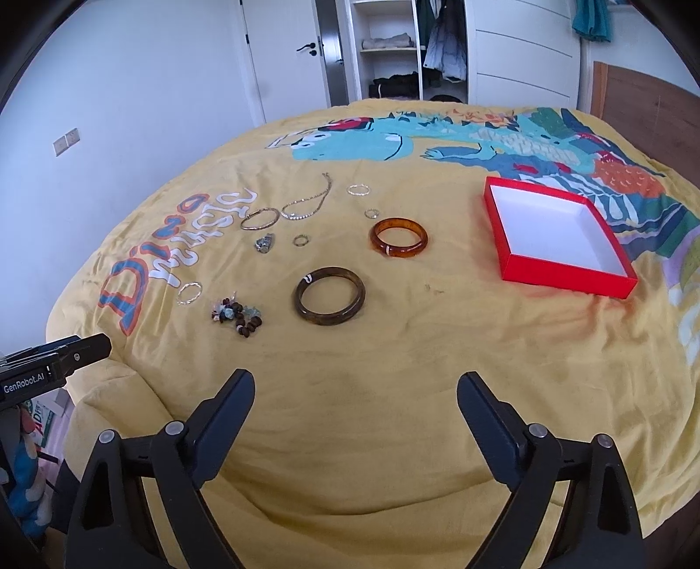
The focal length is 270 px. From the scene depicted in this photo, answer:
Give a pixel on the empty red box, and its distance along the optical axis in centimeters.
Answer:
(556,237), 31.5 centimeters

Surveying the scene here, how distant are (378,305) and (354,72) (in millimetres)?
1634

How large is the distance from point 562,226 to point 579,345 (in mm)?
229

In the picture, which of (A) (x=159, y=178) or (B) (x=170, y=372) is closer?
(B) (x=170, y=372)

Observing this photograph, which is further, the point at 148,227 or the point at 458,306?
the point at 148,227

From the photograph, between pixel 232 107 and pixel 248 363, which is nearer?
pixel 248 363

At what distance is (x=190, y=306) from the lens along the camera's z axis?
29.7cm

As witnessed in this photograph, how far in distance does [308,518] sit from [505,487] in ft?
0.487

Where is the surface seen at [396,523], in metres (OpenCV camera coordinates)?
(0.029, 0.159, 0.140)

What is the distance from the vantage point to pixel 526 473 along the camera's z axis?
1.93 inches

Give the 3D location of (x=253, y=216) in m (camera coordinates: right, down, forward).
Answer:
(-0.181, -0.144, 0.437)

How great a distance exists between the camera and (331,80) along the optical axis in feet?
4.911

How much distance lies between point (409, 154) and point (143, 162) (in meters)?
1.643

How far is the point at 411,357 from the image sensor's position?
230 millimetres

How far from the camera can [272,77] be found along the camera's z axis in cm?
160.9

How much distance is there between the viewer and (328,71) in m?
1.422

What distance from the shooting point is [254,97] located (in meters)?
1.840

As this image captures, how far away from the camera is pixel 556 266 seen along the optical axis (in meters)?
0.234
